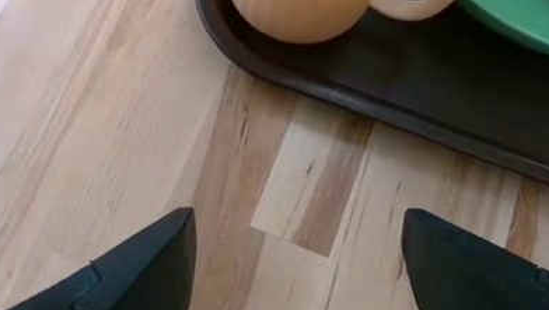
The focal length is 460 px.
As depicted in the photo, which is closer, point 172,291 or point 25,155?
point 172,291

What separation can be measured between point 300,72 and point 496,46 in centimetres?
12.2

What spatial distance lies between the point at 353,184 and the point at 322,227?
0.03 metres

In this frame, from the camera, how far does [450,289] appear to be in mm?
86

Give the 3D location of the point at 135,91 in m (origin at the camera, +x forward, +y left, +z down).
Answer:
(0.251, 0.078, -0.035)

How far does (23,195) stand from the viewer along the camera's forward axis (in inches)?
9.10

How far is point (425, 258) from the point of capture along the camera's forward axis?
0.10m

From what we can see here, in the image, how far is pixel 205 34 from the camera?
26.4cm

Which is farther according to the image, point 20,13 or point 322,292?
point 20,13

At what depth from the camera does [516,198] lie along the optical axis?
0.830 feet

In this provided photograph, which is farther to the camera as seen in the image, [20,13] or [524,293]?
[20,13]

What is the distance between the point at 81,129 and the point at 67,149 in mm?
13

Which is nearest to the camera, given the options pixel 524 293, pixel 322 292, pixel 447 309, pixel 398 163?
pixel 524 293

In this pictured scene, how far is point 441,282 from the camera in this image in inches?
3.50

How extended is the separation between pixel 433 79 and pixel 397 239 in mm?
96

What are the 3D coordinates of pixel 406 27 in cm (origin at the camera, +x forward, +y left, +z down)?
(27.2, -7.9, -7.6)

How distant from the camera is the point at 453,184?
0.25 metres

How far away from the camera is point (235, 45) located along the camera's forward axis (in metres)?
0.24

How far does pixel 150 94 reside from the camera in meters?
0.25

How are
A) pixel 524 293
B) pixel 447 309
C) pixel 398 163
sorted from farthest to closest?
pixel 398 163 > pixel 447 309 > pixel 524 293

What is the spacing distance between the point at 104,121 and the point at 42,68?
48 millimetres

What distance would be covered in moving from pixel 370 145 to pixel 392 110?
23 mm

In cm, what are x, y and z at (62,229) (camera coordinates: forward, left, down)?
(22.8, 10.8, 3.8)
